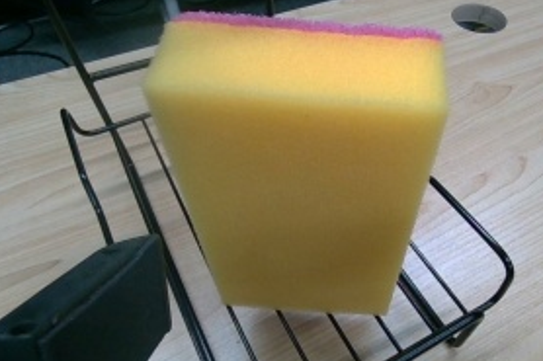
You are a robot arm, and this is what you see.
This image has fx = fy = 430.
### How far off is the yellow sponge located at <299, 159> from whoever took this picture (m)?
Somewhere near 0.106 meters.

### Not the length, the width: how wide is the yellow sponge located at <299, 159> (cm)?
6.6 centimeters, roughly.

